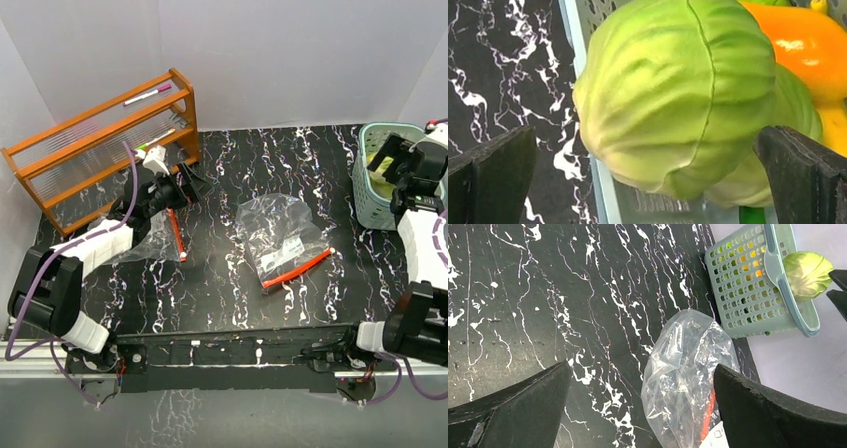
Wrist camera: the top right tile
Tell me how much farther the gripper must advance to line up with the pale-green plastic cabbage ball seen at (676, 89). Looks like 0.5 in.
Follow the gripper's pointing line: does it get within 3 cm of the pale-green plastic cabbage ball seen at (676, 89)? yes
